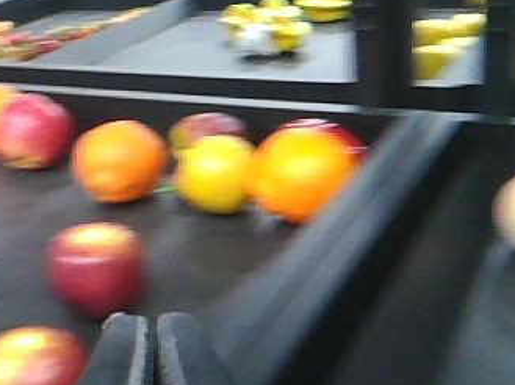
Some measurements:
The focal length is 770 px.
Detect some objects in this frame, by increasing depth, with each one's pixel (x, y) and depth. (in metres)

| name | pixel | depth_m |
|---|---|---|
| red apple | [99, 268] | 0.626 |
| orange fruit | [296, 171] | 0.751 |
| yellow fruit | [212, 176] | 0.793 |
| orange fruit | [115, 161] | 0.848 |
| red apple | [354, 143] | 0.858 |
| red apple | [185, 132] | 0.909 |
| yellow fruit | [429, 60] | 1.139 |

